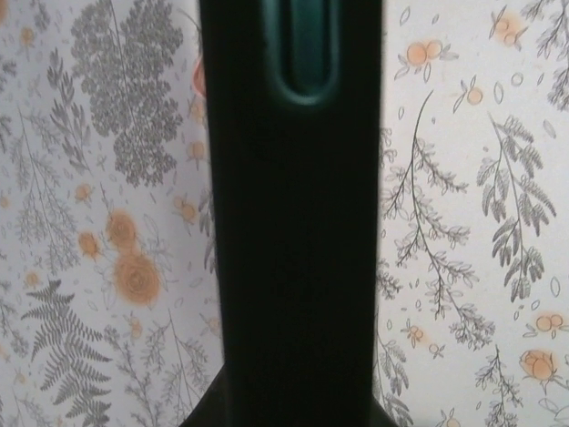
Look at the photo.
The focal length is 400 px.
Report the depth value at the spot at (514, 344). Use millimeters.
roughly 238 mm
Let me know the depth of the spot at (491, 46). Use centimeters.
roughly 22.5 cm
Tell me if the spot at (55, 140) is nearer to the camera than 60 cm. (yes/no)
yes
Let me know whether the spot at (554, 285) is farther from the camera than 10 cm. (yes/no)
yes
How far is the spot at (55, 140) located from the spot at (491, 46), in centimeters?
roughly 33.9 cm
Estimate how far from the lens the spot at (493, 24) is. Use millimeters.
roughly 223 mm
